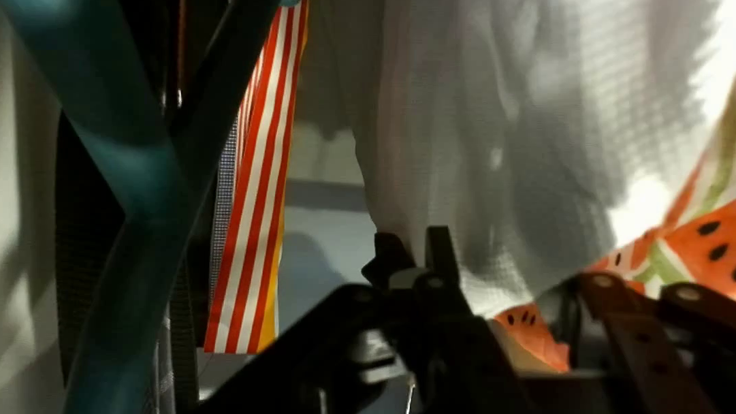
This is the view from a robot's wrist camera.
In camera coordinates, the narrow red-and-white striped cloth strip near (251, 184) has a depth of 327 mm.
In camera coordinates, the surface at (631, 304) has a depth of 113 mm.
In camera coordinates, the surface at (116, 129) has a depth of 122 mm.
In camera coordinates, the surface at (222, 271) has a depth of 336 mm.
